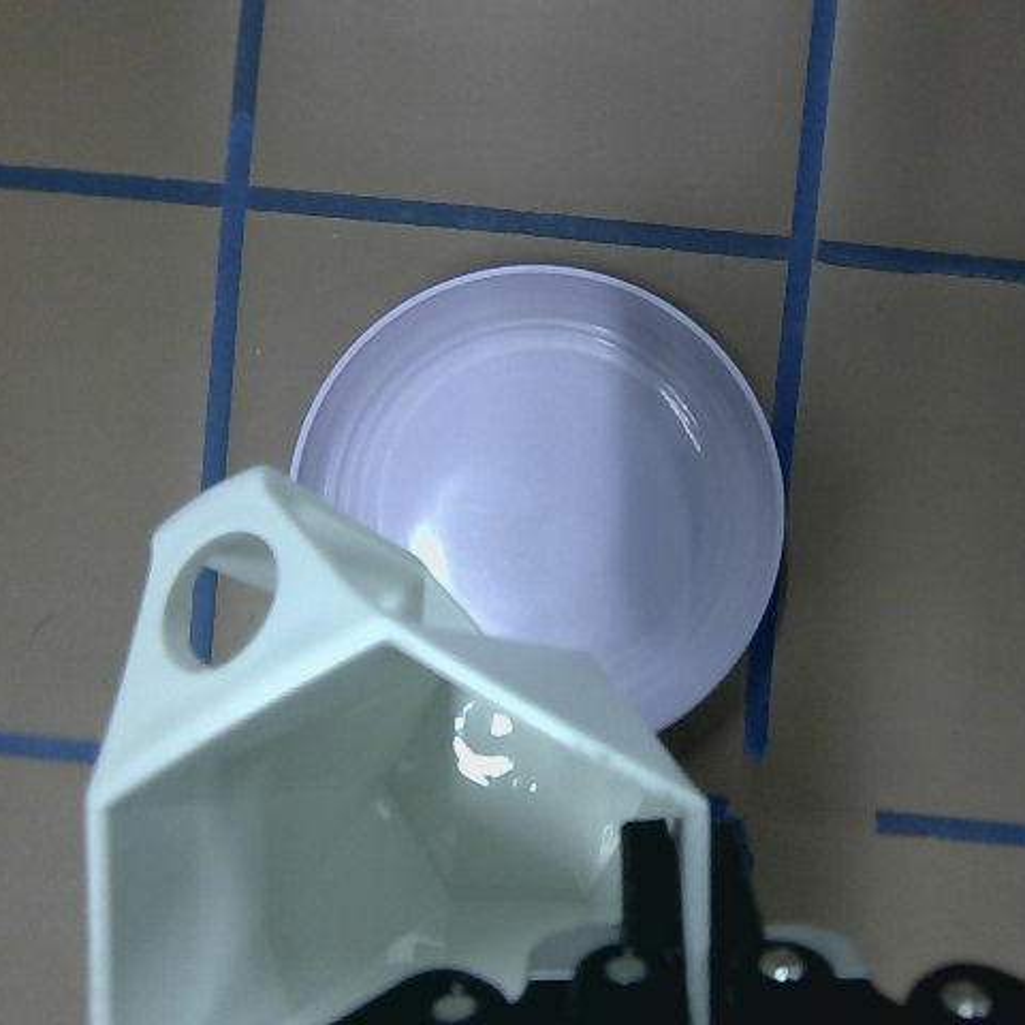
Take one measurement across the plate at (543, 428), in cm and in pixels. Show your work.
Physical size ~ 19.0 cm
Opposite edges: (388, 314), (761, 614)
Size in the image = sqrt((761 - 388)**2 + (614 - 314)**2) = 479 px
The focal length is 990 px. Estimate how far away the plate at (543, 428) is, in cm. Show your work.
Distance = focal length * physical size / size in the image = 990 * 19.0 / 479 = 39.3 cm
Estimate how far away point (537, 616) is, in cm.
41.4
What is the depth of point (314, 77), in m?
0.409
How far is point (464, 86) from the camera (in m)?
0.410
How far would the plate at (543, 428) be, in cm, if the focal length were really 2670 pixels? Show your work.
Distance = focal length * physical size / size in the image = 2670 * 19.0 / 479 = 105.9 cm
